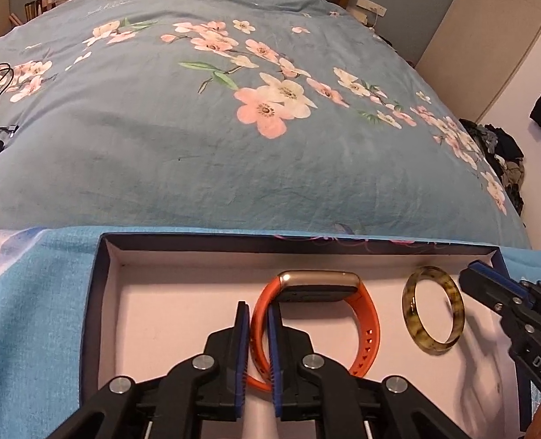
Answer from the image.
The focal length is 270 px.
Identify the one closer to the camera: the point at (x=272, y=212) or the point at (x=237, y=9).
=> the point at (x=272, y=212)
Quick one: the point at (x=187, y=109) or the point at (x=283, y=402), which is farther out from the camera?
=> the point at (x=187, y=109)
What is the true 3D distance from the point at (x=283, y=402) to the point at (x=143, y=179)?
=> 24.4cm
